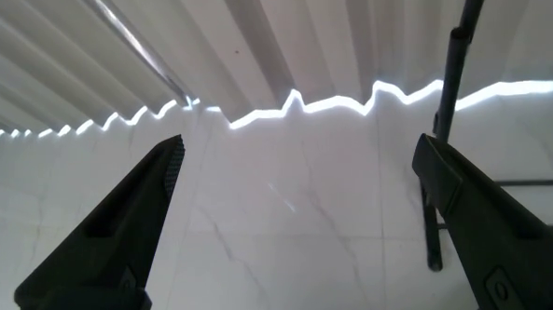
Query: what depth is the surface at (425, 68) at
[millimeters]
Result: 1076 millimeters.
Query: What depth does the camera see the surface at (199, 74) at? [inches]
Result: 45.7 inches.
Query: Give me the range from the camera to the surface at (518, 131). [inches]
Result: 40.3 inches.
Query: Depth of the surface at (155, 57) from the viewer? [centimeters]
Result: 126.1 centimeters.
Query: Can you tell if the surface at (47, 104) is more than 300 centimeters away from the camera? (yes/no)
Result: No.
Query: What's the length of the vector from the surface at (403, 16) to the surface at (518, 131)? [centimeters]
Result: 56.7 centimeters.
